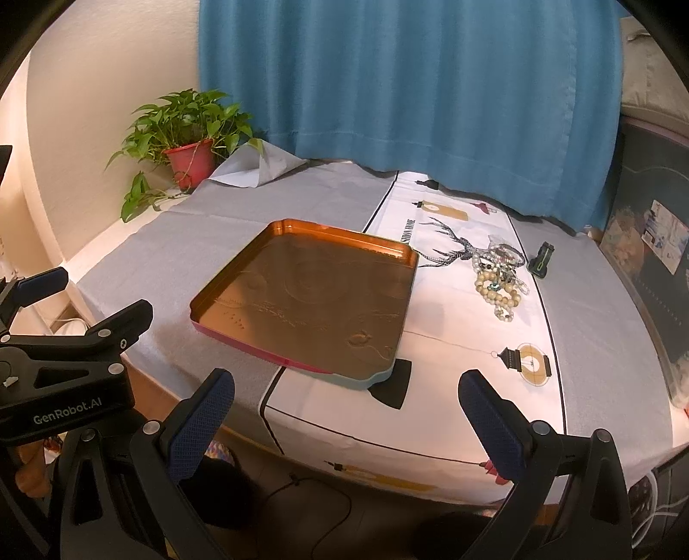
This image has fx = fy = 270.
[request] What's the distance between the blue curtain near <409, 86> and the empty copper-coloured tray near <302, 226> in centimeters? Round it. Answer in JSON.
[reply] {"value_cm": 49}
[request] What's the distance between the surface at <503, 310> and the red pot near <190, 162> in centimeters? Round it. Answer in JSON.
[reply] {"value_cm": 77}
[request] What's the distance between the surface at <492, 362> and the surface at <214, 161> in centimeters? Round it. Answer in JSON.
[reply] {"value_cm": 78}
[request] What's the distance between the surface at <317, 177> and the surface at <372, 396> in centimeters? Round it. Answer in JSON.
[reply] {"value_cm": 61}
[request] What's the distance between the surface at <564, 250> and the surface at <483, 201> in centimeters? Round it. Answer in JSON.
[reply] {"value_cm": 27}
